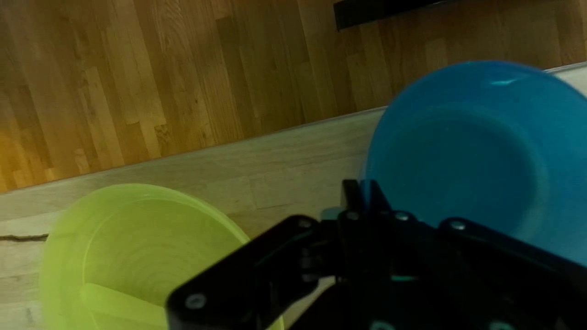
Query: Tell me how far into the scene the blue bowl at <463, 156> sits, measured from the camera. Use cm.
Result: Maybe 18.1 cm.
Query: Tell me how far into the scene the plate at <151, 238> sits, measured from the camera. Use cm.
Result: Maybe 23.9 cm.
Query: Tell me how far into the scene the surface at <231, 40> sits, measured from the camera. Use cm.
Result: Maybe 114.0 cm.
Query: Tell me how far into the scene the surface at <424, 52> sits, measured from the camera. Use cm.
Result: Maybe 99.7 cm.
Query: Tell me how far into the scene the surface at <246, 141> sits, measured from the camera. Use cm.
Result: Maybe 21.2 cm.
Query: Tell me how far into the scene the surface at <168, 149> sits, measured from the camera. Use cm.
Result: Maybe 126.4 cm.
